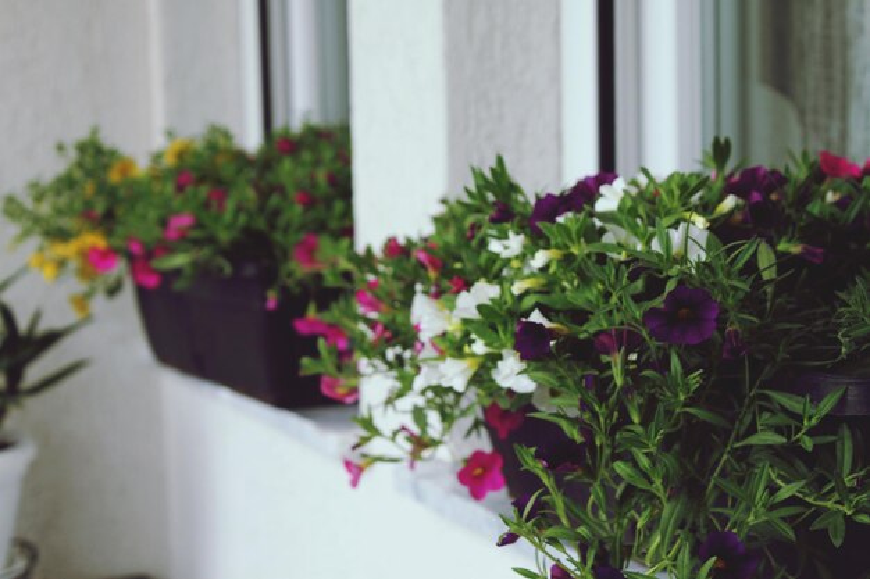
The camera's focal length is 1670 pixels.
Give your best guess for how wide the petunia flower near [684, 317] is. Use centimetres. 3.9 centimetres
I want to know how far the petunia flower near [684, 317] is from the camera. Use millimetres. 895 millimetres
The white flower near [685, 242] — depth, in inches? 36.4 inches
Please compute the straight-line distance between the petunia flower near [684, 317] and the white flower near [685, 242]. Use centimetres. 5.1 centimetres
